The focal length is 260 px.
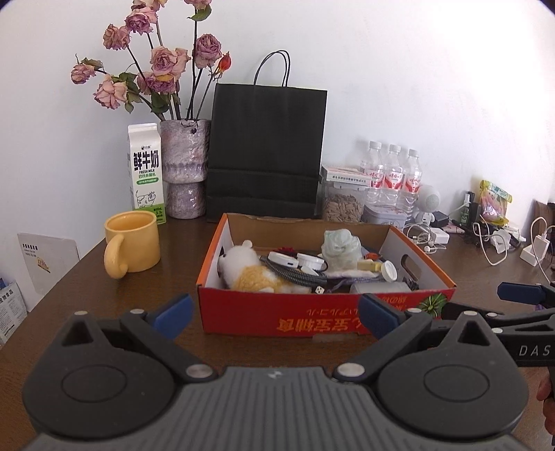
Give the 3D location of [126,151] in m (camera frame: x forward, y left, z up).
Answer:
(0.635, 0.433, 0.234)

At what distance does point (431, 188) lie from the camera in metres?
0.66

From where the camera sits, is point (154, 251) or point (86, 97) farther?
point (86, 97)

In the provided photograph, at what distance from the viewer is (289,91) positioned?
20.22 inches

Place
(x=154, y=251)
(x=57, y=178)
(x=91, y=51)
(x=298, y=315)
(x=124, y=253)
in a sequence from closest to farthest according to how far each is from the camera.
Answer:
(x=298, y=315)
(x=124, y=253)
(x=154, y=251)
(x=91, y=51)
(x=57, y=178)

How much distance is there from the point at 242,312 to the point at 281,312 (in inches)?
1.63

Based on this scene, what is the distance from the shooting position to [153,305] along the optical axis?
0.32 metres

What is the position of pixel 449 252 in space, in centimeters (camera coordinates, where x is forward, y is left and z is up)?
(55.6, -44.3, -5.3)

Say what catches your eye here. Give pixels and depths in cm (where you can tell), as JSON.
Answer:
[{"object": "crumpled plastic bag", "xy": [342, 248], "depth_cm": 37.6}, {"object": "yellow mug", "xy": [131, 248], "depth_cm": 36.3}, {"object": "red cardboard box", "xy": [322, 312], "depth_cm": 27.5}, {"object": "plush toy", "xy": [249, 271], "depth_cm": 31.6}, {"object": "brown table", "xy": [104, 291], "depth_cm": 32.4}, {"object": "braided cable", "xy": [295, 273]}]

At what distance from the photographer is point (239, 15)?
0.51m

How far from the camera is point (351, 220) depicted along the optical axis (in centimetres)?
61.4

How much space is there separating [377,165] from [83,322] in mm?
713

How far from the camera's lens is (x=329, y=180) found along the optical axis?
522 millimetres

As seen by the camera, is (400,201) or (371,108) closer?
(371,108)

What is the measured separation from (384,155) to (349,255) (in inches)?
16.50

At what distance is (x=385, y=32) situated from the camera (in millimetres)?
526

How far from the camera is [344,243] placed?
0.37m

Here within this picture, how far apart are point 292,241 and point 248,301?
240 millimetres
